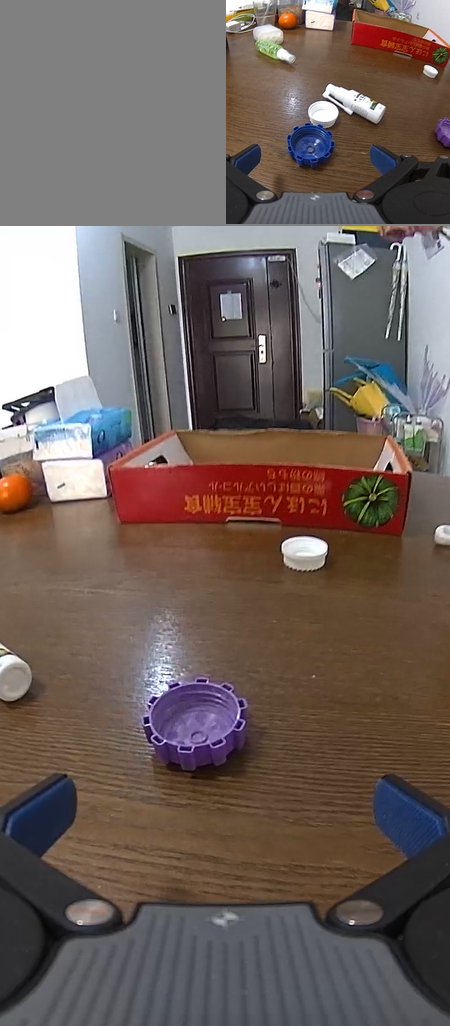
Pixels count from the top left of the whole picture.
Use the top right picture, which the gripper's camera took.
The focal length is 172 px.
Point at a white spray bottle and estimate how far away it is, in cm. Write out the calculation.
Location: (354, 102)
Endpoints: (348, 114), (358, 92)
Apparent size = √((358 − 348)² + (114 − 92)²) = 24 px
Physical size ≈ 3.5 cm
Depth = focal length × physical size ÷ apparent size = 172 × 3.5 ÷ 24 = 25.1 cm
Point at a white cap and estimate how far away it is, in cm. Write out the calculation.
Location: (323, 114)
Endpoints: (308, 108), (337, 118)
Apparent size = √((337 − 308)² + (118 − 108)²) = 31 px
Physical size ≈ 4.2 cm
Depth = focal length × physical size ÷ apparent size = 172 × 4.2 ÷ 31 = 23.3 cm
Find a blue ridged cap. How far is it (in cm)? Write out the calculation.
Location: (309, 145)
Endpoints: (288, 152), (332, 138)
Apparent size = √((332 − 288)² + (152 − 138)²) = 46 px
Physical size ≈ 5.2 cm
Depth = focal length × physical size ÷ apparent size = 172 × 5.2 ÷ 46 = 19.4 cm
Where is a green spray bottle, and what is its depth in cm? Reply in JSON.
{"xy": [273, 50], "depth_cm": 35.8}
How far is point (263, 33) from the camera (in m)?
0.41
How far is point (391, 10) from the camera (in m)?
1.94
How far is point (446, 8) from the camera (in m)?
0.98
